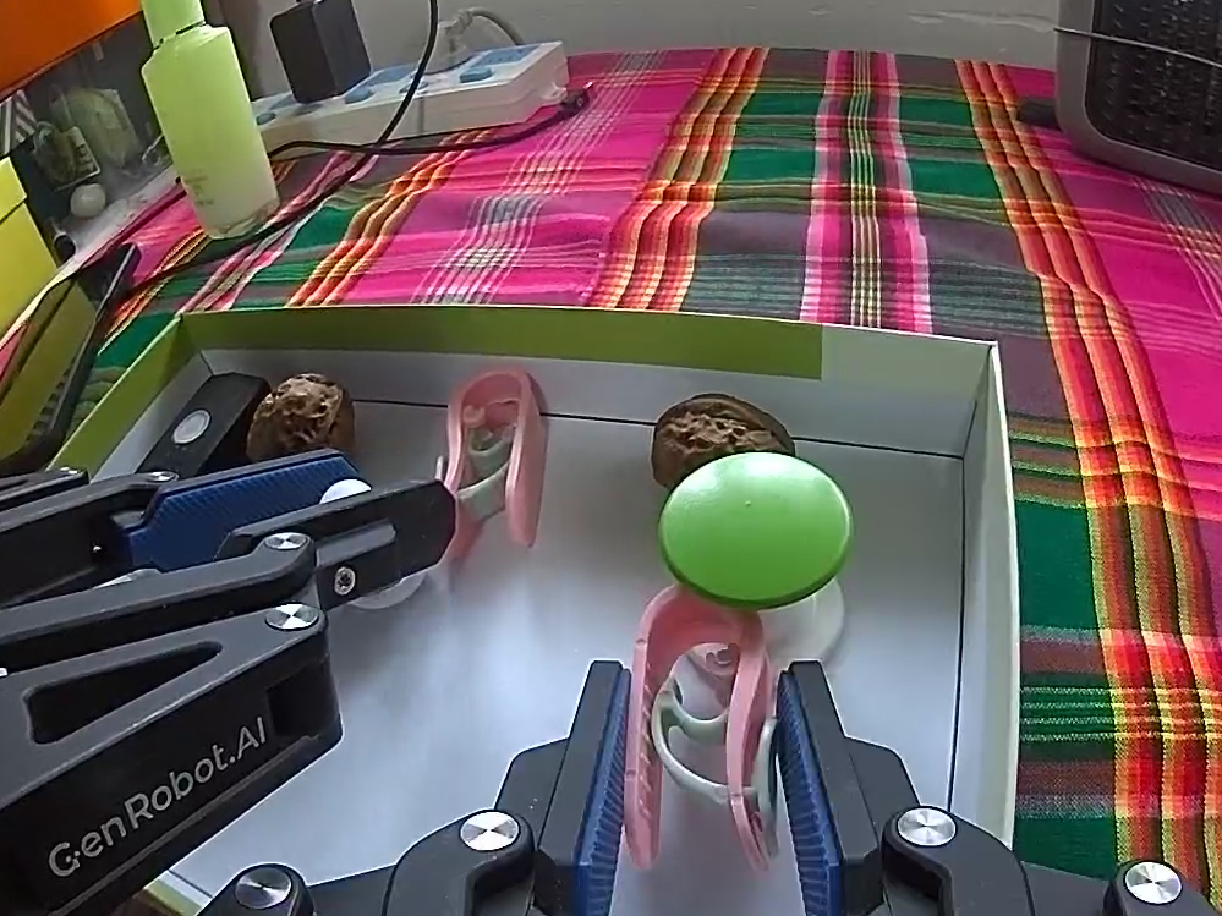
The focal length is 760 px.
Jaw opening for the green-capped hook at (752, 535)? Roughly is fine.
0.03 meters.

